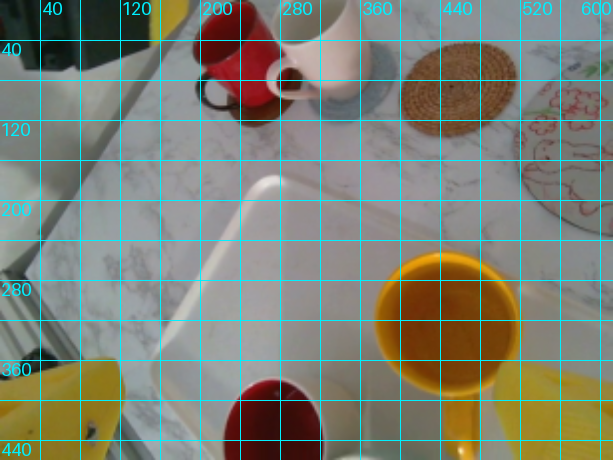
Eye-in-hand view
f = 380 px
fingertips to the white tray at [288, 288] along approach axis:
25.2 centimetres.
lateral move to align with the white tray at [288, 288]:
Left by 2.1 centimetres.
